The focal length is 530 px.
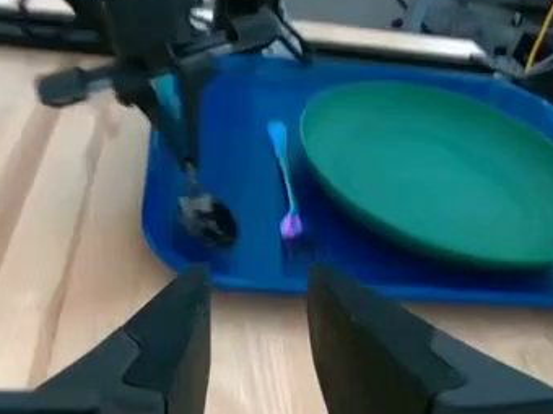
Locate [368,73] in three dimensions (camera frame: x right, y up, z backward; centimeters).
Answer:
(10.1, 15.2, -61.2)

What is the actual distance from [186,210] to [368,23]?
2.952m

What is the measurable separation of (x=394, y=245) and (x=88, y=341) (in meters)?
0.234

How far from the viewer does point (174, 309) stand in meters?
0.080

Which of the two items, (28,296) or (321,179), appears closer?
(28,296)

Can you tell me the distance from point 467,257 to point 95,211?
0.260m

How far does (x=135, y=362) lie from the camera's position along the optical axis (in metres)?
0.063

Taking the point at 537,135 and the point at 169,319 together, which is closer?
the point at 169,319

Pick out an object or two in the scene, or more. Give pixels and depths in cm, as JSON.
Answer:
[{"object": "fork", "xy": [291, 202], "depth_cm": 42.7}]

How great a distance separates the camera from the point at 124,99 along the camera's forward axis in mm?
356

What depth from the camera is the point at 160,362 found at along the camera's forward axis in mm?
64

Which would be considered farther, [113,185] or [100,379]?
[113,185]

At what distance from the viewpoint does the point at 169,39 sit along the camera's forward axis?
340mm

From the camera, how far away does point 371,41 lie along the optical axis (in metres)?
0.702

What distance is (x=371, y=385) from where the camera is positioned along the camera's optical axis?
0.077 m

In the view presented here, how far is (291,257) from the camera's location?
15.03 inches

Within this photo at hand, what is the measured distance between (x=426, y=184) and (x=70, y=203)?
30.1 centimetres

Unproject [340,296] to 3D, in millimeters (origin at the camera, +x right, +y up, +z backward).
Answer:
(10, -15, -90)
